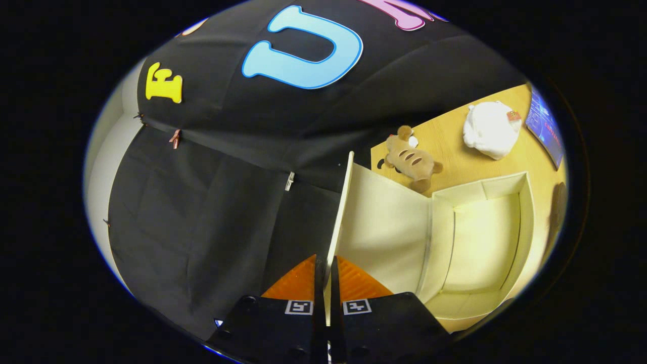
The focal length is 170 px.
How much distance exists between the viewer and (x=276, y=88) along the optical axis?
442 mm

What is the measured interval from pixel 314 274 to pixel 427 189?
0.452m

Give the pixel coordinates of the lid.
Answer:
[349,202]

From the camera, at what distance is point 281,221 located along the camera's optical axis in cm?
77.9

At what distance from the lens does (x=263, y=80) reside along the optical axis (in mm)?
400

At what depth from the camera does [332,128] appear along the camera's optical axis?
0.642 meters

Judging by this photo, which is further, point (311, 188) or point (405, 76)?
point (311, 188)

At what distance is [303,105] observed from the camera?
52.1 centimetres

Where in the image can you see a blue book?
[545,128]

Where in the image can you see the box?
[525, 202]

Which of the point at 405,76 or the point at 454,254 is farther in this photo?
the point at 405,76

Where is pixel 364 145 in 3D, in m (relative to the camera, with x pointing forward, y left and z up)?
(0.731, -0.172, 0.230)

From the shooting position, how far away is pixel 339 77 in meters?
0.394

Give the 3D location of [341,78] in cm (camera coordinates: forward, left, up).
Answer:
(39.7, -4.2, 38.6)

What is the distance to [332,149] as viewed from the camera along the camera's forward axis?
77.7cm

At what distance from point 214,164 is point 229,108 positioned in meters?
0.336

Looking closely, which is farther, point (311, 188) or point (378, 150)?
point (311, 188)

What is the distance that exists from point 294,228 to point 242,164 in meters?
0.459

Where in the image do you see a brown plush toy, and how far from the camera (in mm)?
(412,159), 448 mm

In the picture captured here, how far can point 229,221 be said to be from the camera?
2.151 feet

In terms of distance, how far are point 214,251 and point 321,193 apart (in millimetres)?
662
